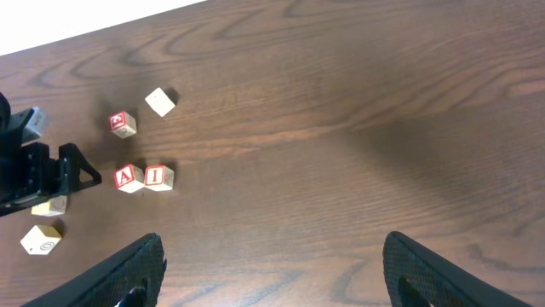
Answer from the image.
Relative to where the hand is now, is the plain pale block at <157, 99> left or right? left
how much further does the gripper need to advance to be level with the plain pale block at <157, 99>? about 37.8 centimetres
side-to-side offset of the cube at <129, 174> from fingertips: 21.3 centimetres left
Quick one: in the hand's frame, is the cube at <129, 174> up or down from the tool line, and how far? 13.1 centimetres down
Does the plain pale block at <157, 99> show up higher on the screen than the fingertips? yes
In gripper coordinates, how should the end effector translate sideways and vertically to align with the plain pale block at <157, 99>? 18.8 centimetres left, 3.8 centimetres down
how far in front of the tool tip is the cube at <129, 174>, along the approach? about 29.0 centimetres
